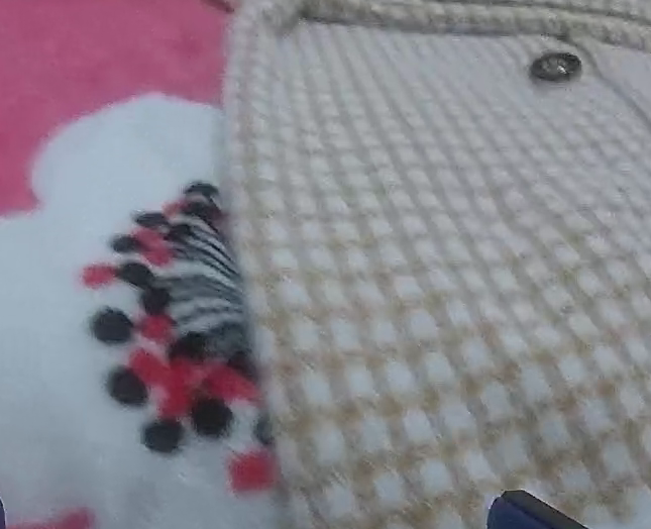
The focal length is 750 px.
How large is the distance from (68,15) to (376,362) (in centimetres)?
29.5

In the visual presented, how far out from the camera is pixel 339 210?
0.783 feet

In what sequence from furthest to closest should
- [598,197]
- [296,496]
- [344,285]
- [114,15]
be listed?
[114,15] > [598,197] > [344,285] > [296,496]

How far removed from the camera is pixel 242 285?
21.0cm

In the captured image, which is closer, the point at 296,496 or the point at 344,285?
the point at 296,496

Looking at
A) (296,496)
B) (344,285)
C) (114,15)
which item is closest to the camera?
(296,496)

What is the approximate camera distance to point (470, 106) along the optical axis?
32.1 centimetres

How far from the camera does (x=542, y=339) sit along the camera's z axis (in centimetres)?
20.2

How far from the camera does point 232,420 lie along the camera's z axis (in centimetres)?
18.6

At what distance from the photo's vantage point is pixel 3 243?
21.2 centimetres

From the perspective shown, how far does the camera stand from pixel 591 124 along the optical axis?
316 millimetres

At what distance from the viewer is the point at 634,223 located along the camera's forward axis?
0.246 m

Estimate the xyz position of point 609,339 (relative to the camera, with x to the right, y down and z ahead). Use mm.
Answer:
(80, 20, 203)

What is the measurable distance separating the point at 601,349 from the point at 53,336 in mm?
148

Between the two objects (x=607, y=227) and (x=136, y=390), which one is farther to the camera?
(x=607, y=227)

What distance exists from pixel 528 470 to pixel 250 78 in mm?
189

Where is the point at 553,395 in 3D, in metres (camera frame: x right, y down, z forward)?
(0.060, 0.033, 0.191)

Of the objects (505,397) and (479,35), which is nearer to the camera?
(505,397)

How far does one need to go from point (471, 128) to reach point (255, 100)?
0.087m

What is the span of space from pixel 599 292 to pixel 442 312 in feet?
0.164

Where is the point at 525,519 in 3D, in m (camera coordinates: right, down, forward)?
(0.035, 0.042, 0.121)

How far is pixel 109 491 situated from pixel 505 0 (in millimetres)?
378

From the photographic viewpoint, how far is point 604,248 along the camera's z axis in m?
0.230
